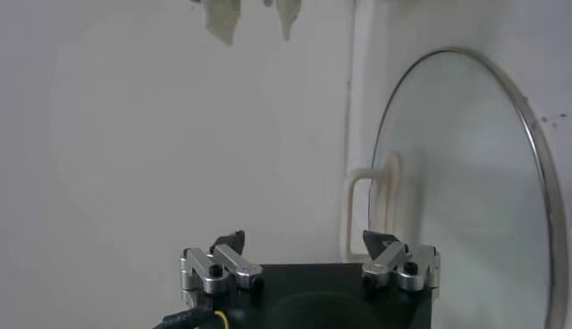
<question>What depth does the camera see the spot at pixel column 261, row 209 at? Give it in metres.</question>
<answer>Around 0.636 m</answer>
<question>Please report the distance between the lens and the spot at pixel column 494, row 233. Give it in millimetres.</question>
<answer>Around 176 mm</answer>
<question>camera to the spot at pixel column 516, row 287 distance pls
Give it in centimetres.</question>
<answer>Around 15.9 cm</answer>
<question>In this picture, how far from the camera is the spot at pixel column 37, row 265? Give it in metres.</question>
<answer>Around 0.638 m</answer>
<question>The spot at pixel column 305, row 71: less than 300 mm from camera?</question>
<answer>No</answer>
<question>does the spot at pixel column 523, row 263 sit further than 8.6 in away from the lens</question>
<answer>No</answer>
